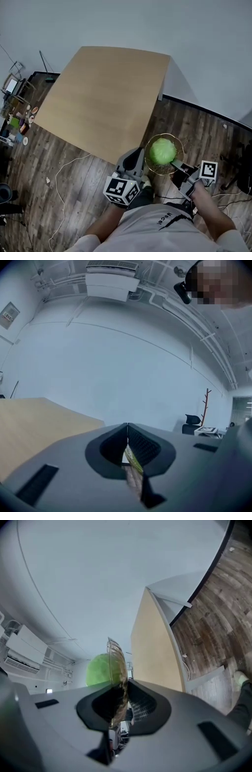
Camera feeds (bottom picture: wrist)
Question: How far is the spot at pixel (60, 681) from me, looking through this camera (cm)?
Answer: That's 214.0 cm.

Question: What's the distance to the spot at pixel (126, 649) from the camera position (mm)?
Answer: I'd say 2271 mm.

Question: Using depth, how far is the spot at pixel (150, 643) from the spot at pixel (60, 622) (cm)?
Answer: Roughly 152.1 cm.

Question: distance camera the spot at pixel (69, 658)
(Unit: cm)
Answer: The camera is 279.1 cm from the spot at pixel (69, 658).

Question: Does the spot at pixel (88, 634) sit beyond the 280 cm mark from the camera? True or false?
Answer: false

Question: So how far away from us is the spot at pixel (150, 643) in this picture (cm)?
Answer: About 63.5 cm from the camera.

